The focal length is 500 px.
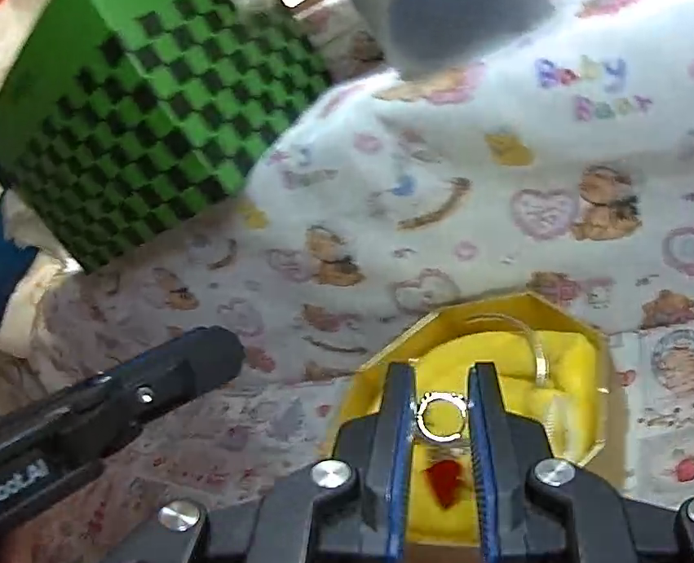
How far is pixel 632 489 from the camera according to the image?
15.1 centimetres

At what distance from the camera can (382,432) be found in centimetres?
9.4

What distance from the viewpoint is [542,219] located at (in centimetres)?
19.2

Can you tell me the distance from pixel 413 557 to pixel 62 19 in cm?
26.6

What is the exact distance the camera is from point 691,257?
17.4cm

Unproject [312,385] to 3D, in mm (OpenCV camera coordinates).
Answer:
(-24, 68, 323)

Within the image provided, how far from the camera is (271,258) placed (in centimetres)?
26.4

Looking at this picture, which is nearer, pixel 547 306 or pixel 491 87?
pixel 491 87

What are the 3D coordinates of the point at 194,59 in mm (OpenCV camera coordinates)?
(-75, -101, 209)

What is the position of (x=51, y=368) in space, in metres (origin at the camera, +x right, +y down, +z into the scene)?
(-0.390, 0.116, 0.563)

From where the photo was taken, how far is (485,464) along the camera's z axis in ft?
0.269

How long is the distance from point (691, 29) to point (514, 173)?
8.7 centimetres

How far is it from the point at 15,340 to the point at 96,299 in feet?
0.596

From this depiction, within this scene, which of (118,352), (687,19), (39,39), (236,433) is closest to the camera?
(687,19)

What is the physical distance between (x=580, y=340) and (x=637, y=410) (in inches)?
1.67

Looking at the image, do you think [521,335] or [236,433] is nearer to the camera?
[521,335]

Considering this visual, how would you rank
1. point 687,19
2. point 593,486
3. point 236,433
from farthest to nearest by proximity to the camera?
point 236,433, point 687,19, point 593,486

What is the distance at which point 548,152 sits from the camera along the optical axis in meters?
0.167

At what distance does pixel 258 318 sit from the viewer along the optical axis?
0.310m

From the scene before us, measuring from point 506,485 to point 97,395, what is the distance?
11.0 centimetres

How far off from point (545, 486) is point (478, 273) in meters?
0.155

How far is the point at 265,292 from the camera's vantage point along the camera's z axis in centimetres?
28.9

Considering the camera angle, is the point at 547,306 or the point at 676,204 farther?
the point at 547,306
